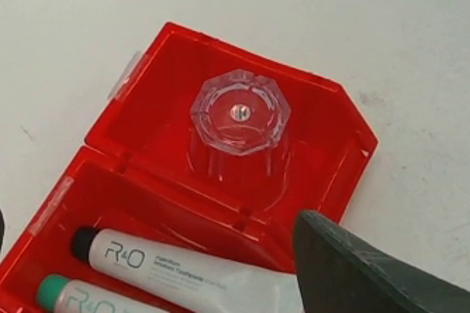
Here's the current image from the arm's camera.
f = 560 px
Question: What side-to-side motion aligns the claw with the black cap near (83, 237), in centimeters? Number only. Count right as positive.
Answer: -5

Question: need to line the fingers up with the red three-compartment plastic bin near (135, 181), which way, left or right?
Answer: left

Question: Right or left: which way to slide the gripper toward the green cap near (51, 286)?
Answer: left

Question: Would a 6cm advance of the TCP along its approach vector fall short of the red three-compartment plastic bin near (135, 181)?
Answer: Yep.

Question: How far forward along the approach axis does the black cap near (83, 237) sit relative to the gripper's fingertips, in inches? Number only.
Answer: 5

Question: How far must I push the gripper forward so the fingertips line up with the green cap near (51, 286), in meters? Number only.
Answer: 0.09

